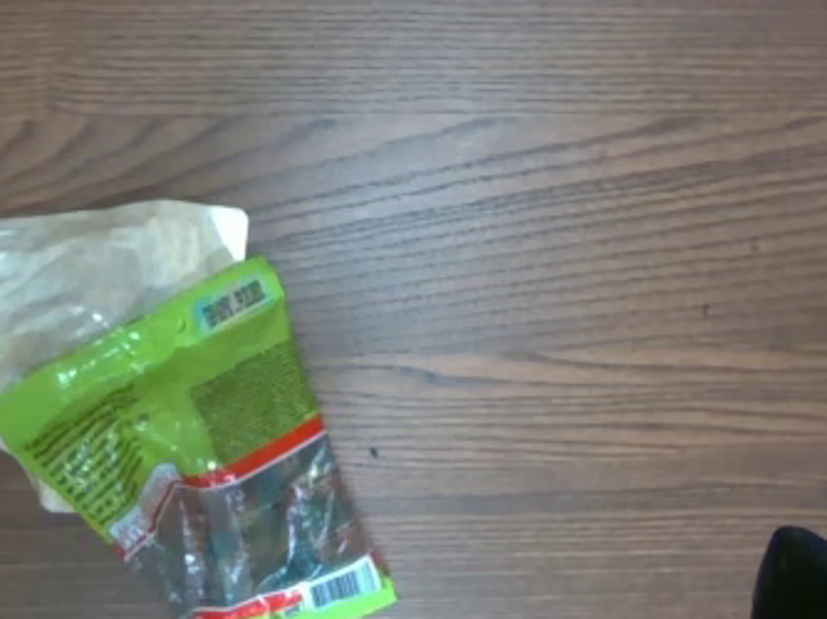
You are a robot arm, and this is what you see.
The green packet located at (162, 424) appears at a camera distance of 36.3 centimeters.
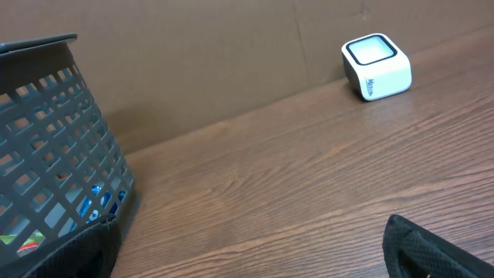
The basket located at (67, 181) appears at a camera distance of 28.5 centimeters.
